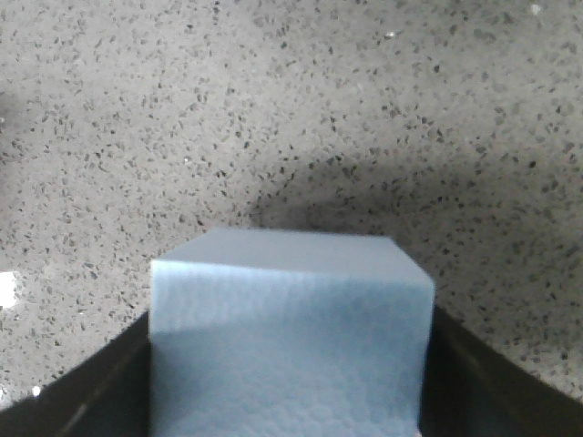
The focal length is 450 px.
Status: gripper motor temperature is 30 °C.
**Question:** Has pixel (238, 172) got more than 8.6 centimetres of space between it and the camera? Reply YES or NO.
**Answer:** YES

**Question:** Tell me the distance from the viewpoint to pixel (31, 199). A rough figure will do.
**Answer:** 19 centimetres

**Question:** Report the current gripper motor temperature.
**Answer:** The gripper motor temperature is 30 °C.

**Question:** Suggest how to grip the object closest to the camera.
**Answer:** Squeeze gently on opposite sides.

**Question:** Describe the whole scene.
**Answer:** A light blue block sits between dark gripper fingers at the bottom of the view. Behind it is a grey, speckled surface with a soft shadow and a few bright spots of reflected light.

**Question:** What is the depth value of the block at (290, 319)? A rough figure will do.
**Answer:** 9 centimetres

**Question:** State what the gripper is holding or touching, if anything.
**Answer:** A light blue block.

